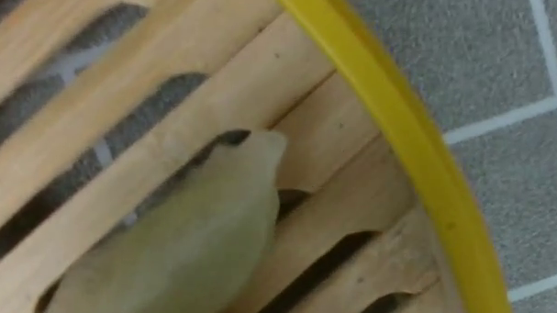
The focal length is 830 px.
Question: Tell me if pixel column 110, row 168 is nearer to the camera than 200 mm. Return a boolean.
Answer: True

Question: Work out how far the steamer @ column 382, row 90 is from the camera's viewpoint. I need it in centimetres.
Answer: 10.7

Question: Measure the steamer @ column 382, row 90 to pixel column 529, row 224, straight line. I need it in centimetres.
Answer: 7.9

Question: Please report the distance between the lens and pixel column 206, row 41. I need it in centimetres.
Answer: 15.2

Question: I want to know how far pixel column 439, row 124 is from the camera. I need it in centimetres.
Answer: 16.8

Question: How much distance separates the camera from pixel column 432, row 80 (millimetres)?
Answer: 167

